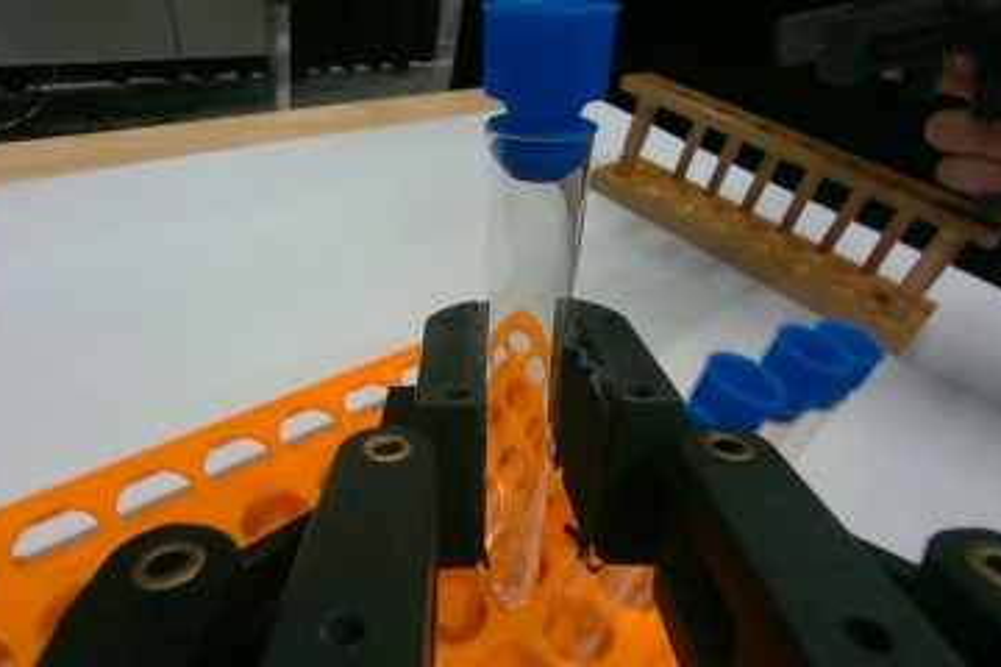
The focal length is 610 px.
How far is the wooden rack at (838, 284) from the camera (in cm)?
38.5
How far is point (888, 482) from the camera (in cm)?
27.8
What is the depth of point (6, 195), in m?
0.332
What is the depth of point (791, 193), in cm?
53.9
